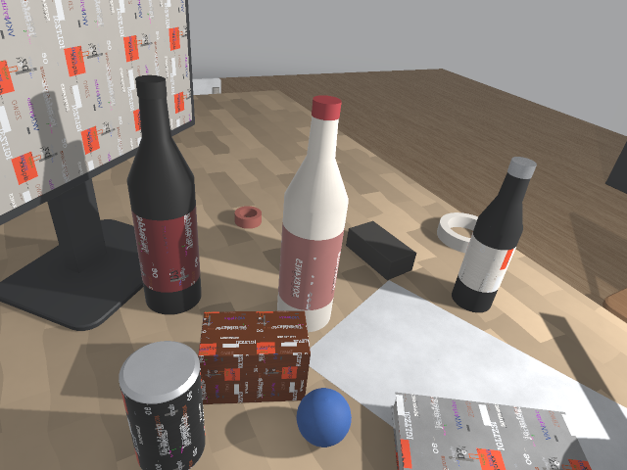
- checking depth order, the box seen at column 380, row 250 or pixel column 504, row 207 nearer the camera?
- Between pixel column 504, row 207 and the box seen at column 380, row 250, the nearer to the camera turns out to be pixel column 504, row 207.
- checking depth order, the can seen at column 164, row 405 or the bottle seen at column 313, row 222 nearer the camera?
- Between the bottle seen at column 313, row 222 and the can seen at column 164, row 405, the nearer to the camera turns out to be the can.
- checking depth order, pixel column 56, row 283 or pixel column 289, row 232 nearer the camera?
- Between pixel column 289, row 232 and pixel column 56, row 283, the nearer to the camera turns out to be pixel column 289, row 232.
- checking depth order, pixel column 47, row 15 or pixel column 174, row 26 nearer the camera?
- Between pixel column 174, row 26 and pixel column 47, row 15, the nearer to the camera turns out to be pixel column 47, row 15.
- Could you work out the distance between the can seen at column 164, row 405 and the bottle seen at column 313, row 222 (cm)?
- A string stretched from the can seen at column 164, row 405 to the bottle seen at column 313, row 222 would measure 23.9 cm.
